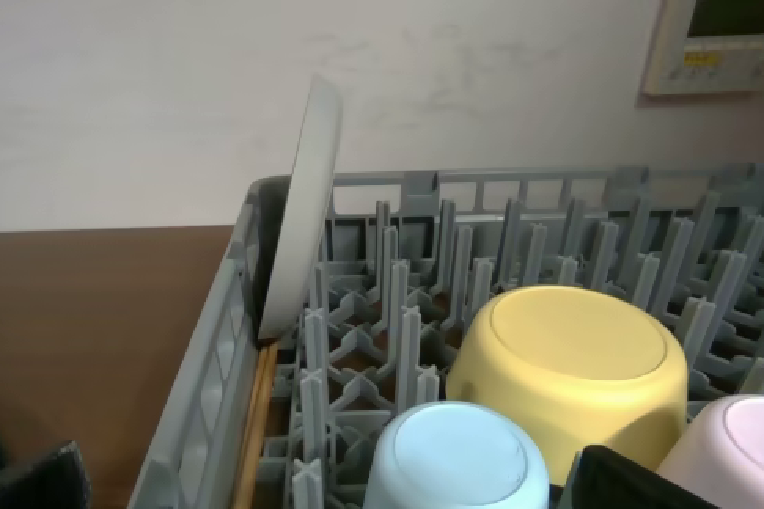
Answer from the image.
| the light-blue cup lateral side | Right. |
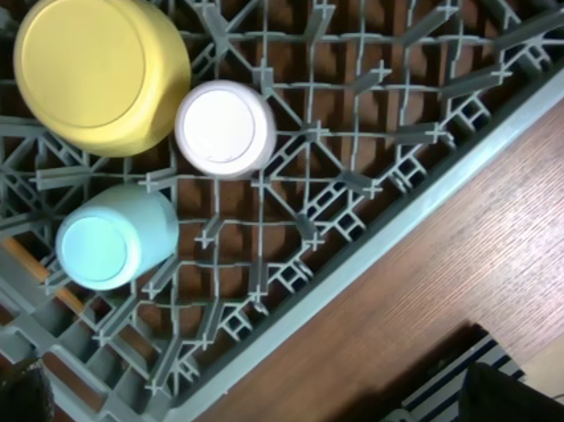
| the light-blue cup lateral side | Left. |
